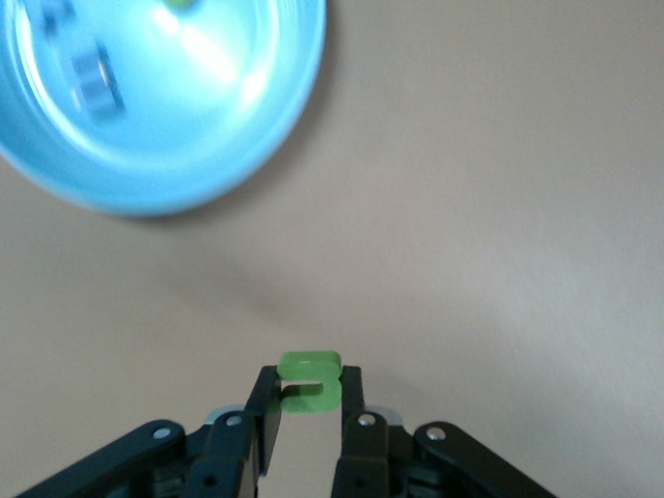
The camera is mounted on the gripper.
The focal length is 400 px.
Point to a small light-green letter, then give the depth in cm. (310, 380), 14.9 centimetres
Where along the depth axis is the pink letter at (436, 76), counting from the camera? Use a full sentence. I can't tell, because I don't see any pink letter.
